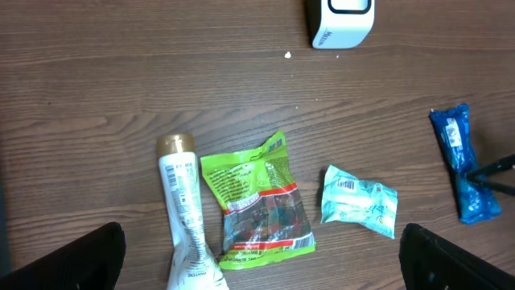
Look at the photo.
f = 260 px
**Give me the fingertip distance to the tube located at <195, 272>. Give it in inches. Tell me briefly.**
The tube located at <195, 272> sits 9.6 inches from the gripper's fingertips.

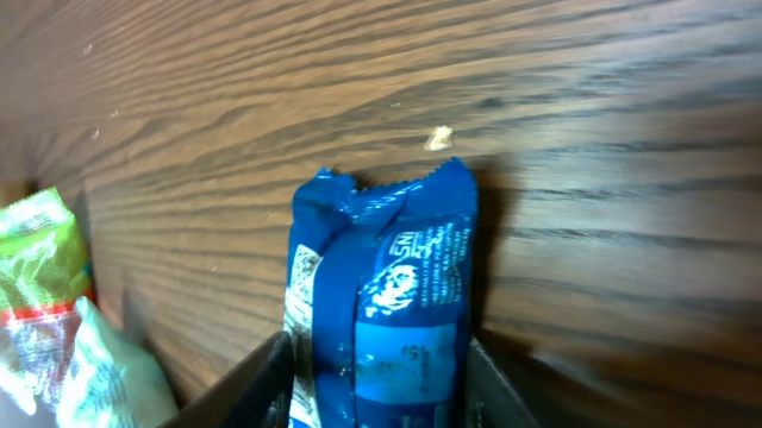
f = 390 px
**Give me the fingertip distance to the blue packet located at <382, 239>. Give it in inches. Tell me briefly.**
The blue packet located at <382, 239> sits 1.2 inches from the gripper's fingertips.

